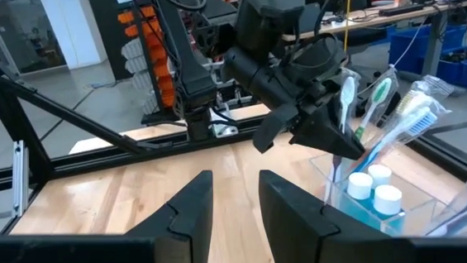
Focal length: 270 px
Suppose the white cap at (387, 199) gets flicked horizontally so it leaves the picture as soon as possible. Does it go right or left? -> right
To keep clear of the white cap at (387, 199), which way should the gripper head, right or left, from the camera's view? -> left
